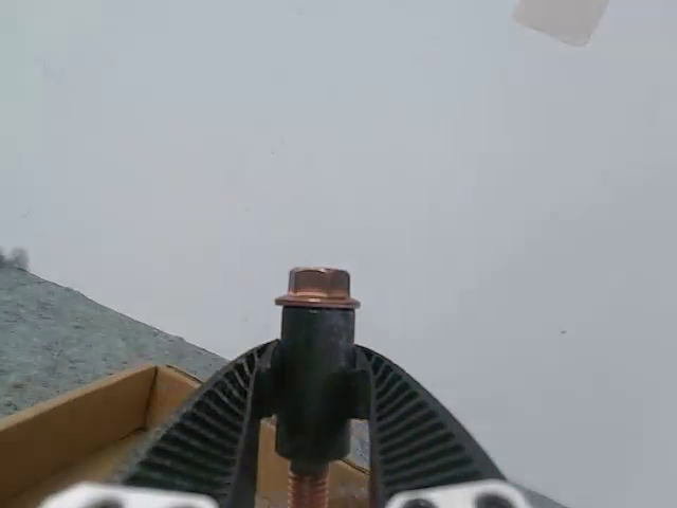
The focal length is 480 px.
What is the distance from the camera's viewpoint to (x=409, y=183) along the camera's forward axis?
0.401 m

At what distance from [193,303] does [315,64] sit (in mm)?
241

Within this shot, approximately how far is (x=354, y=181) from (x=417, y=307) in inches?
4.75

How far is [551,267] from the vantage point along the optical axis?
386mm

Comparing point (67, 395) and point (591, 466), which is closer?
point (67, 395)

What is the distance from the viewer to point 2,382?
30.2 centimetres

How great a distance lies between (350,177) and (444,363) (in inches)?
7.03

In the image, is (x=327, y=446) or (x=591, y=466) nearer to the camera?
(x=327, y=446)

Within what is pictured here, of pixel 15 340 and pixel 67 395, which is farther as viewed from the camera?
pixel 15 340

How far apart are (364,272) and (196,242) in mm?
158

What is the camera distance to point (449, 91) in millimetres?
391

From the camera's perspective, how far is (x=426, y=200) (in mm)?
399

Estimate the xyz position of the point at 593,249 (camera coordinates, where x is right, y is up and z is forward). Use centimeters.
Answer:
(19.4, 0.4, 38.0)

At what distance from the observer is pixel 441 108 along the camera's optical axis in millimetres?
392

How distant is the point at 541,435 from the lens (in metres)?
0.399

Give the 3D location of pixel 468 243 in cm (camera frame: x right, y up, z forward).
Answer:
(9.9, 0.9, 39.6)

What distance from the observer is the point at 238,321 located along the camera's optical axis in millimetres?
436

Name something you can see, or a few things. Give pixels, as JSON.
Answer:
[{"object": "sleeved bolt", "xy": [316, 349]}]
